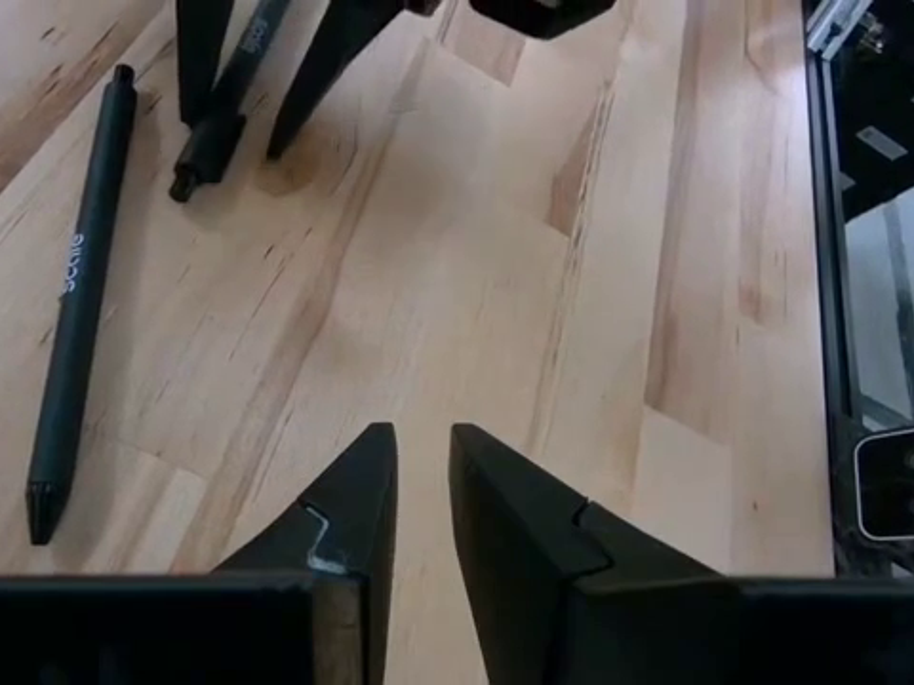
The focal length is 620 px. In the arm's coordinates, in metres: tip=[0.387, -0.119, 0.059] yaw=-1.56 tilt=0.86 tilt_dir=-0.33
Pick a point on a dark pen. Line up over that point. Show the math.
Dark pen: pixel (61, 411)
Where the gripper would land: (320, 524)
Offset right in the picture ≈ -0.069 m
Offset up in the picture ≈ 0.022 m
Picture right, in the arm's axes = (cos(yaw), sin(yaw)) = (cos(-1.56), sin(-1.56)) = (0.011, -1.000)
Picture up, in the arm's axes = (-sin(yaw), cos(yaw)) = (1.000, 0.011)
Move = offset right * picture right + offset up * picture up = -0.069 * (0.011, -1.000) + 0.022 * (1.000, 0.011) = (0.021, 0.069) m
Target = tip + move = (0.387, -0.119) + (0.021, 0.069) = (0.408, -0.050) m
Length of the move = sqrt(0.021^2 + 0.069^2) = 0.072 m
Lined up before moving (within 0.02 m)? 0.072 >= 0.02, so no
